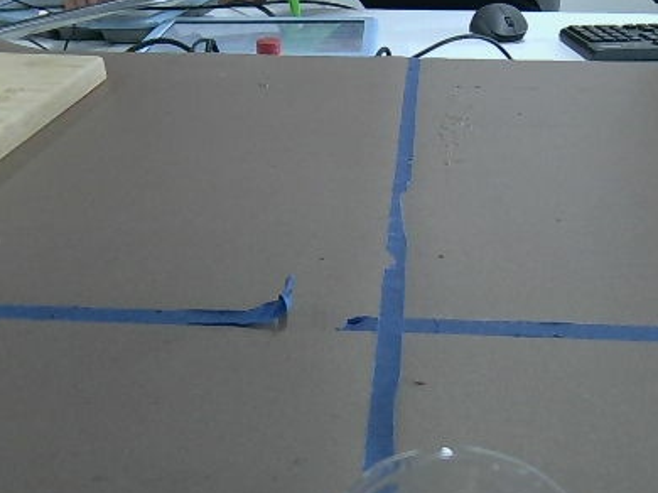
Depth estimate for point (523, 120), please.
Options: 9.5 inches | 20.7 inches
20.7 inches
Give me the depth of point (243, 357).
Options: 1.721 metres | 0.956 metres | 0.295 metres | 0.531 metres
0.295 metres
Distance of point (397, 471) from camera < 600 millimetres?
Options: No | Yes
Yes
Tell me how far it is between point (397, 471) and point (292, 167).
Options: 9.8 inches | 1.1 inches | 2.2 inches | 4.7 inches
9.8 inches
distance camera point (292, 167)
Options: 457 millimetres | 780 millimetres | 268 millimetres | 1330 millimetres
457 millimetres
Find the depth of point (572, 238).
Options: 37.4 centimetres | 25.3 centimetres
37.4 centimetres
